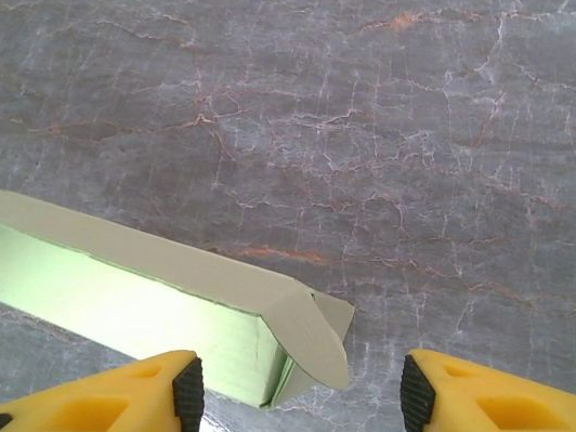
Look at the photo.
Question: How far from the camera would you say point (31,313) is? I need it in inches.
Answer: 6.7

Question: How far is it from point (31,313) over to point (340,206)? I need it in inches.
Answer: 6.4

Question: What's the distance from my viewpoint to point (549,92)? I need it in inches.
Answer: 9.4

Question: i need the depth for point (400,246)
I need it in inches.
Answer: 9.4

